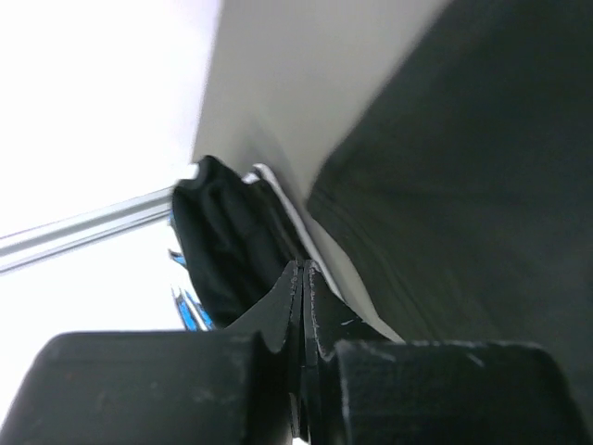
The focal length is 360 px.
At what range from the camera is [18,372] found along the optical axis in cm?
35.6

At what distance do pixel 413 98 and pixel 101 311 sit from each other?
39.9cm

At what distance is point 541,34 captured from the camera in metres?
0.112

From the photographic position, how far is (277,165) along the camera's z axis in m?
0.272

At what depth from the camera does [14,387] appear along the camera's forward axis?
351mm

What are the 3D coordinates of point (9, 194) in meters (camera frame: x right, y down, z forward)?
(-0.265, -0.026, 0.325)

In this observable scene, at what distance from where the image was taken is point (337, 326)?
0.081 meters

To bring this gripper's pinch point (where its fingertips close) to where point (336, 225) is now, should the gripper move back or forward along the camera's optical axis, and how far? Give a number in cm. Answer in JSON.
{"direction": "forward", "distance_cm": 7.5}

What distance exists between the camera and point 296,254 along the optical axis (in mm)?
242

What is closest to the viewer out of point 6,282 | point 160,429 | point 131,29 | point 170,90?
point 160,429

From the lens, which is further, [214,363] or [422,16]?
[422,16]

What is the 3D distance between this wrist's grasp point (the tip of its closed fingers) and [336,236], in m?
0.081

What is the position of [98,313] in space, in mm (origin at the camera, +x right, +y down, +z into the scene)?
(-227, 102, 402)

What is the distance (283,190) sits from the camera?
0.278 m

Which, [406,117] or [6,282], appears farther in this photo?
[6,282]

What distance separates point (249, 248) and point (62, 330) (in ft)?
0.939

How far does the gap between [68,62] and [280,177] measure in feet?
0.535

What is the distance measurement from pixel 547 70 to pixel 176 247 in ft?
0.790

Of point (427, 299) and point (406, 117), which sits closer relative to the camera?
point (406, 117)

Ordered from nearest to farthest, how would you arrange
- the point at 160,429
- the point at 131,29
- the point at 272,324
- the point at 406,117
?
the point at 160,429, the point at 272,324, the point at 406,117, the point at 131,29

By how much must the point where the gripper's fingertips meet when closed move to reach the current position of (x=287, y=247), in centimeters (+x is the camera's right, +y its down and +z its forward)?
(-1.0, -0.3, 9.0)

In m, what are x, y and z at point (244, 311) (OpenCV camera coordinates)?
(-0.035, 0.054, 0.219)

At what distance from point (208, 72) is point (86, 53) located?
3.80 inches

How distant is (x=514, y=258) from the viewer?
0.471 feet

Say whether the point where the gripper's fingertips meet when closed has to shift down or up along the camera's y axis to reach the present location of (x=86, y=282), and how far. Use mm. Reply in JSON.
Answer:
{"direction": "down", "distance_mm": 48}

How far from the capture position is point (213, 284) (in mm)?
217

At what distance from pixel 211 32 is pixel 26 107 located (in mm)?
144
